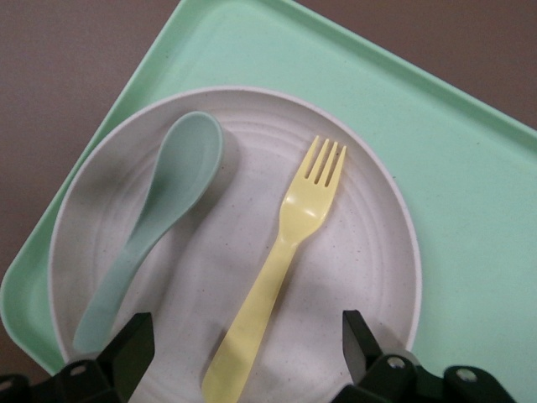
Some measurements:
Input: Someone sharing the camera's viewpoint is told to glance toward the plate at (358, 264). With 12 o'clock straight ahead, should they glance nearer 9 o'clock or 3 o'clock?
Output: 3 o'clock
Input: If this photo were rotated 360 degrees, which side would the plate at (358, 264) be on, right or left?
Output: right
